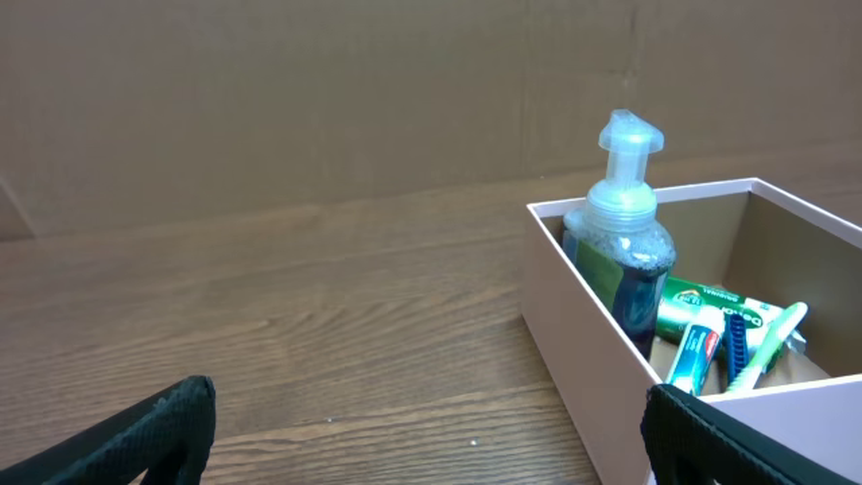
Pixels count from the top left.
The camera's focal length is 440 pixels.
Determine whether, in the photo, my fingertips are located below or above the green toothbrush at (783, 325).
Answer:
The fingertips appear below the green toothbrush at (783, 325) in the photo.
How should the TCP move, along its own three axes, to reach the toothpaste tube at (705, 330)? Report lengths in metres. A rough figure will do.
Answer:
It's 0.18 m to the right, 0.11 m down and 0.16 m forward.
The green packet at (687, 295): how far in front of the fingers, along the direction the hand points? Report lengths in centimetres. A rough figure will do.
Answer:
Roughly 21 cm.
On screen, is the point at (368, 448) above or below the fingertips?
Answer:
The point at (368, 448) appears below the fingertips in the shot.
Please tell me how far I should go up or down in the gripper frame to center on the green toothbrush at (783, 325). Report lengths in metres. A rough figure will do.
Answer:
Shift 0.11 m down.
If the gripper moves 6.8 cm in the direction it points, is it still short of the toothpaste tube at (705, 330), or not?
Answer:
yes
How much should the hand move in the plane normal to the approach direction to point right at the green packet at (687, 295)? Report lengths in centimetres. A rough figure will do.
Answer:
The alignment correction needed for the green packet at (687, 295) in the gripper frame is 19 cm to the right and 11 cm down.
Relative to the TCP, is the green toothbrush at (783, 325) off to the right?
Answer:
yes
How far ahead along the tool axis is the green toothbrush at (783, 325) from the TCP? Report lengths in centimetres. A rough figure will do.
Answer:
Roughly 17 cm ahead of the tips.
